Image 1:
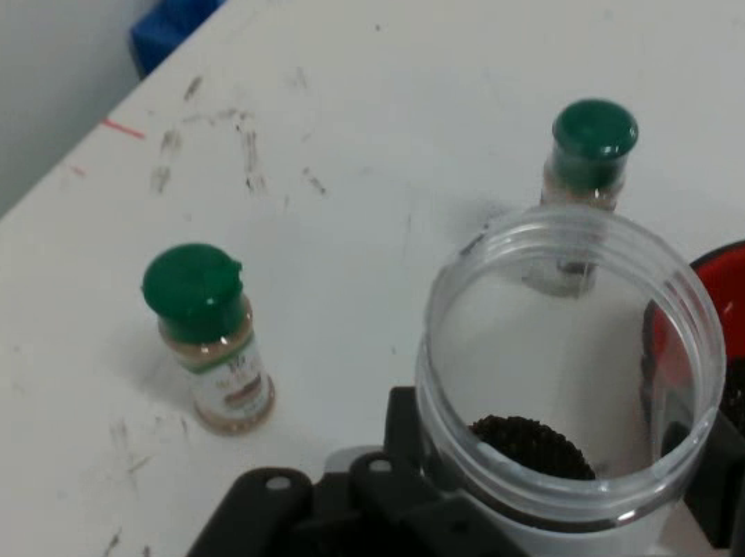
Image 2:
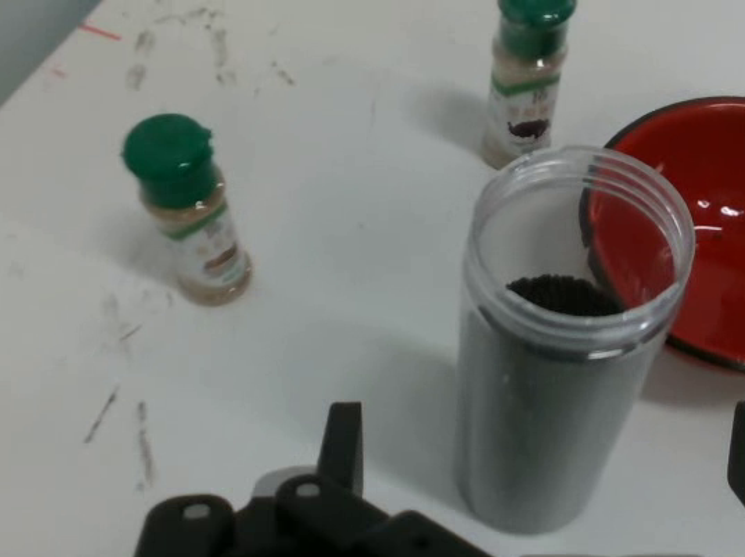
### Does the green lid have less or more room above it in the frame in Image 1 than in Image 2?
more

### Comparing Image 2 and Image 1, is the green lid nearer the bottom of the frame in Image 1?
yes

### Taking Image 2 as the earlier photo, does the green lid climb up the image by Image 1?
no

